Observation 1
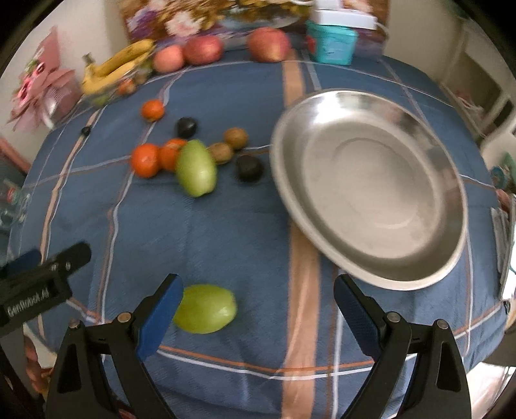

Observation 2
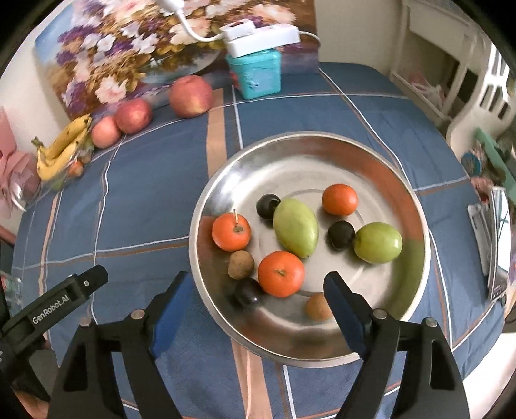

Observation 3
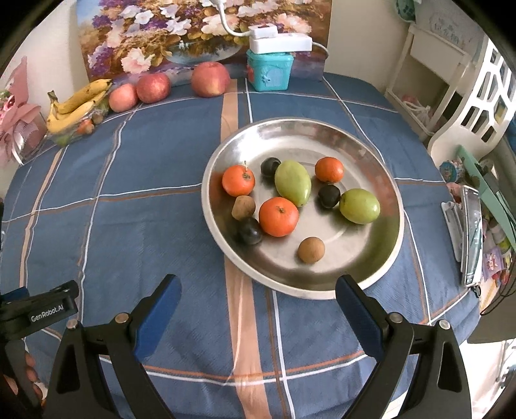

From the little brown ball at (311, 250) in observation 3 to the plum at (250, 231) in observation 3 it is 6.1 centimeters.
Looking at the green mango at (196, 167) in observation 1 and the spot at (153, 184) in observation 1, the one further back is the spot at (153, 184) in observation 1.
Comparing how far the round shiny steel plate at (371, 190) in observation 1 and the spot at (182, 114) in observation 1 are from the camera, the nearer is the round shiny steel plate at (371, 190) in observation 1.
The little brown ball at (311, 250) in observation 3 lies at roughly 18.5 centimeters from the camera.
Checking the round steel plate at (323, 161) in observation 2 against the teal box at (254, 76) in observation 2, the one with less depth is the round steel plate.
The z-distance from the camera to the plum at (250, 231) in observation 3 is 18.6 centimeters.
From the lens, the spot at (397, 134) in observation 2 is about 23.7 centimeters away.
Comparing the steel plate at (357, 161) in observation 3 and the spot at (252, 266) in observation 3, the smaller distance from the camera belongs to the spot at (252, 266) in observation 3.
